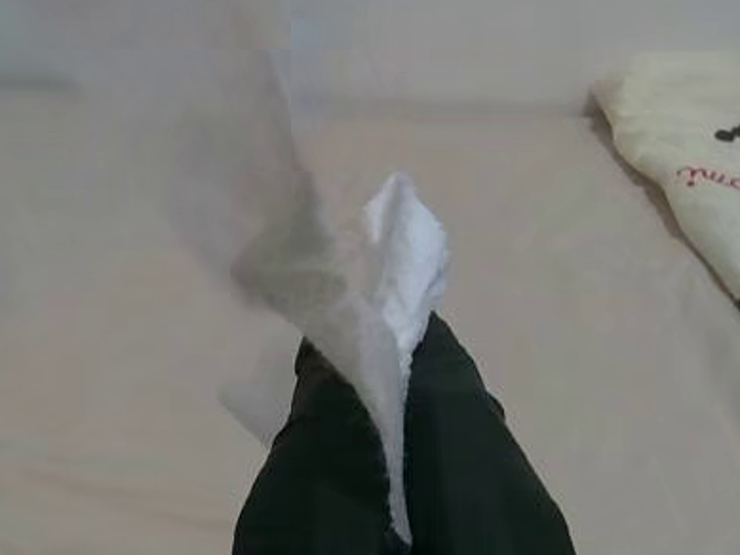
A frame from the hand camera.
Operator: What is the depth value of the point at <674, 291>?
[1] 34cm
[2] 153cm
[3] 72cm
Robot: 3
Operator: Which one is less deep in the scene, the point at <666, 73> or the point at <103, 498>?
[1] the point at <666, 73>
[2] the point at <103, 498>
Robot: 2
Operator: Which is closest to the camera between the point at <46, 462> and the point at <739, 289>?
[1] the point at <739, 289>
[2] the point at <46, 462>
Robot: 2
